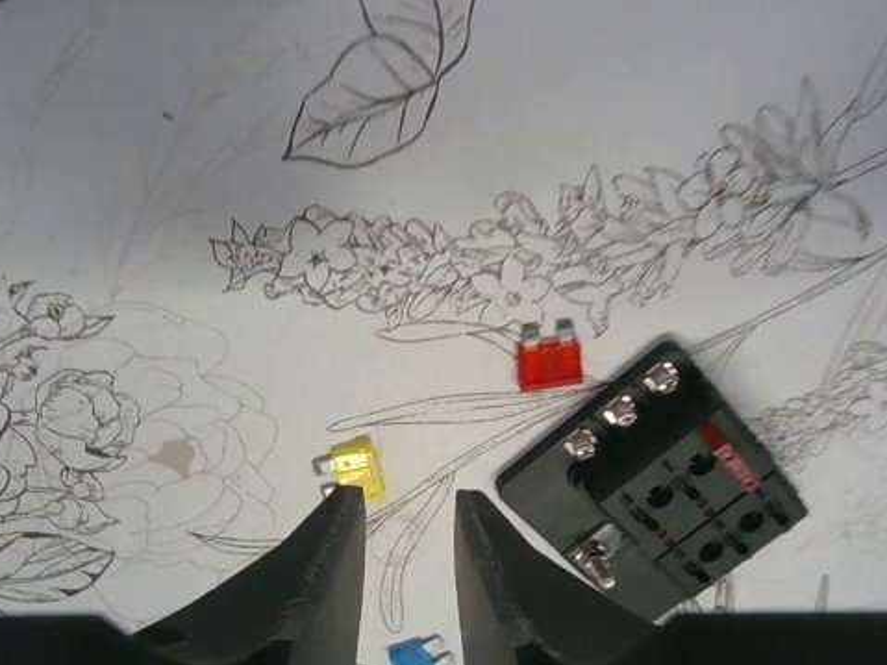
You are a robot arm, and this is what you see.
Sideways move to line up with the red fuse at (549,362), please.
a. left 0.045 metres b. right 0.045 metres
b
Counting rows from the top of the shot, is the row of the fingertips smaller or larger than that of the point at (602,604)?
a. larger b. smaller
b
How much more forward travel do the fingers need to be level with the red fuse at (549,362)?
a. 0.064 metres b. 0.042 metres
a
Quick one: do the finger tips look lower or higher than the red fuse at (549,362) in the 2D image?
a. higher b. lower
b
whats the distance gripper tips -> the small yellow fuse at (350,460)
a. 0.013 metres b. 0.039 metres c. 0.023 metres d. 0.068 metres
d
